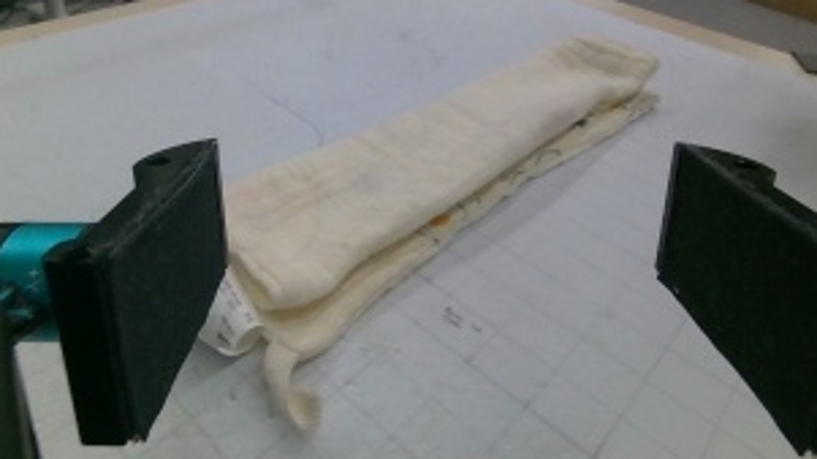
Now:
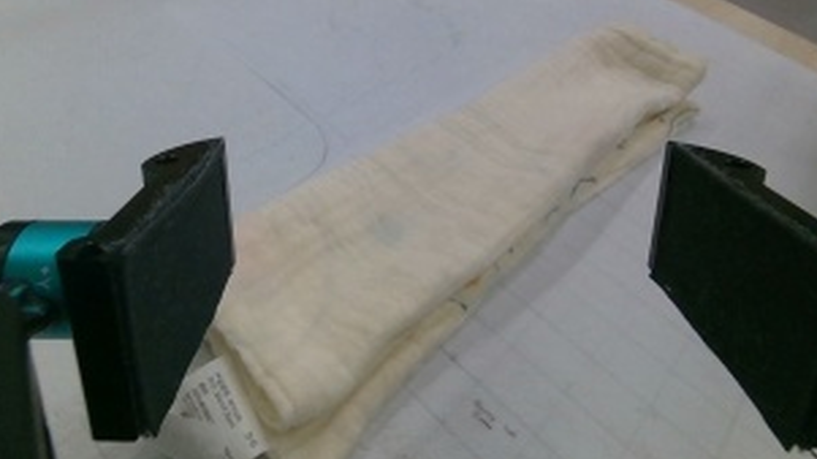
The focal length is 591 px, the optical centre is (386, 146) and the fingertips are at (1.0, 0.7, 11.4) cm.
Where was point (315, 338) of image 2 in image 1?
[305, 257]
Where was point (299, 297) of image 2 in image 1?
[293, 232]
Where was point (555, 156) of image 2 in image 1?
[513, 125]
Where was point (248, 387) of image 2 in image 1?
[247, 283]
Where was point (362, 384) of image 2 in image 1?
[345, 289]
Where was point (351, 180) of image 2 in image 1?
[338, 152]
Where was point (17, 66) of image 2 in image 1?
[68, 98]
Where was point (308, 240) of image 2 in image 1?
[300, 192]
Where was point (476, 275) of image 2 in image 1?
[443, 212]
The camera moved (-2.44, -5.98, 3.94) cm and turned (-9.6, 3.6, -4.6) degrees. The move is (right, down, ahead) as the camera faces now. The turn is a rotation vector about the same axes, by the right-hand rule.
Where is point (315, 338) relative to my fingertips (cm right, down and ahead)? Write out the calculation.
Match in image 1: (305, 257)
Lens distortion: small
Corrected for the turn = (305, 257) rotated by (9.6, -3.6, 4.6) degrees = (264, 149)
Parallax in y = 149 − 338 = -189 px
Pixels from centre = 149 − 146 = 3 px
Depth = (focal length × move down − pixels from centre × move ahead) ÷ parallax = (591 × (-5.98) − 3 × 3.94) ÷ (-189) = (-3534.18 − 11.82) ÷ (-189) = -3546 ÷ (-189) = 18.8 cm
Right of the camera = (x − centre x) × depth ÷ focal length = (315 − 386) × 18.8 ÷ 591 = -2.3 cm
Down from the camera = (y − centre y) × depth ÷ focal length = (338 − 146) × 18.8 ÷ 591 = 6.1 cm
Offset = (right, down, depth) − fingertips = (-2.3, 6.1, 18.8) − (1.0, 0.7, 11.4) = (-3.3, 5.4, 7.4) cm
Between the fingers? no
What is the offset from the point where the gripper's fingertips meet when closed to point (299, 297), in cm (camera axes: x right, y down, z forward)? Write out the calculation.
Match in image 1: (293, 232)
Lens distortion: small
Corrected for the turn = (293, 232) rotated by (9.6, -3.6, 4.6) degrees = (253, 124)
Parallax in y = 124 − 297 = -173 px
Pixels from centre = 124 − 146 = -22 px
Depth = (focal length × move down − pixels from centre × move ahead) ÷ parallax = (591 × (-5.98) − (-22) × 3.94) ÷ (-173) = (-3534.18 − (-86.68)) ÷ (-173) = -3447.5 ÷ (-173) = 19.9 cm
Right of the camera = (x − centre x) × depth ÷ focal length = (299 − 386) × 19.9 ÷ 591 = -2.9 cm
Down from the camera = (y − centre y) × depth ÷ focal length = (297 − 146) × 19.9 ÷ 591 = 5.1 cm
Offset = (right, down, depth) − fingertips = (-2.9, 5.1, 19.9) − (1.0, 0.7, 11.4) = (-3.9, 4.4, 8.5) cm
Between the fingers? no
